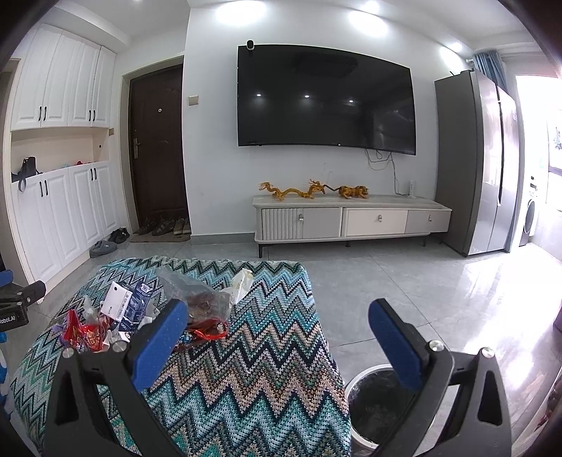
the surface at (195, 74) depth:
1.32 metres
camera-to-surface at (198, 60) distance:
1.26 metres
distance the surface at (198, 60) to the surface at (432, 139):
2.29 metres
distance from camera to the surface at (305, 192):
1.71 metres
